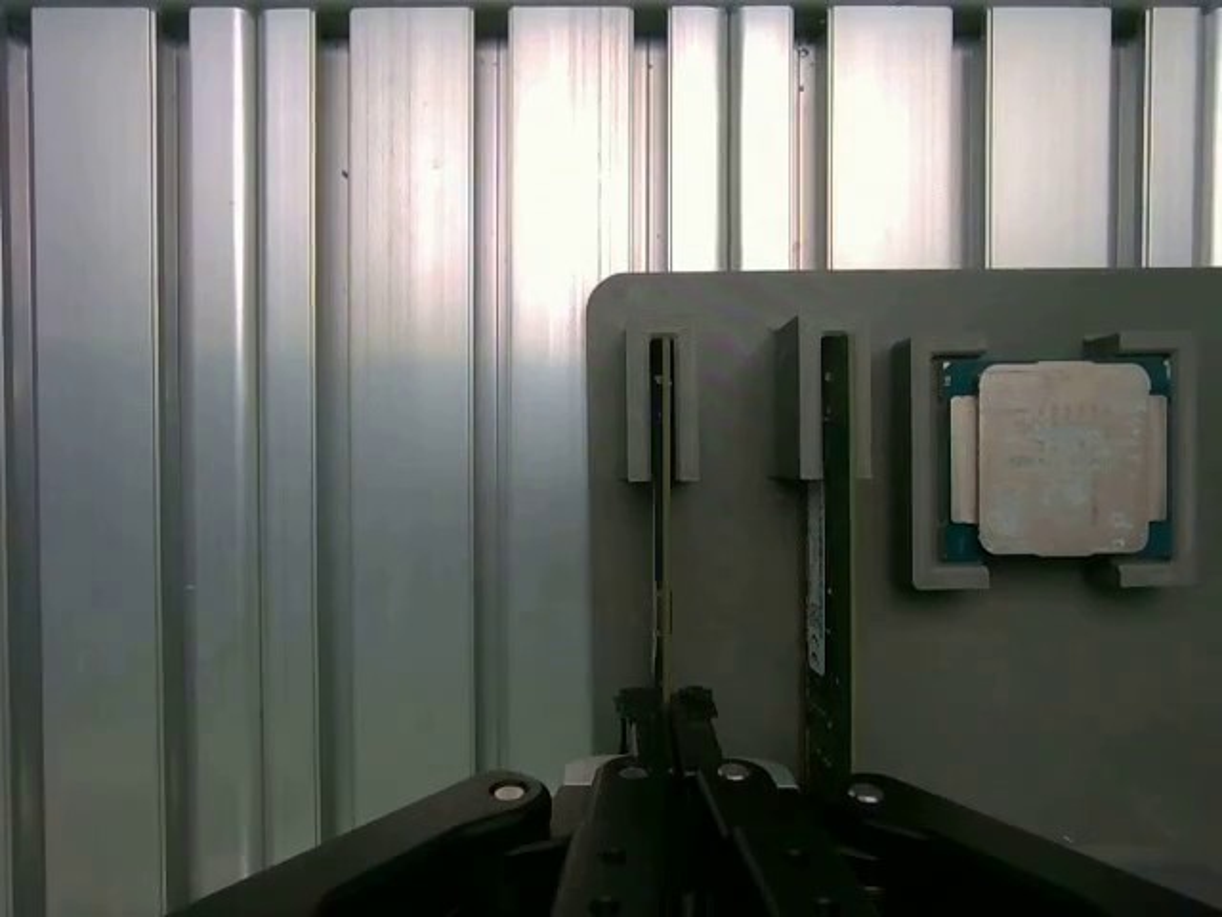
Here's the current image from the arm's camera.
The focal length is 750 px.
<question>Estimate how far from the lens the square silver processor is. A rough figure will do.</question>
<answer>Approximately 7 inches</answer>
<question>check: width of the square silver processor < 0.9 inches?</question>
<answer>No</answer>
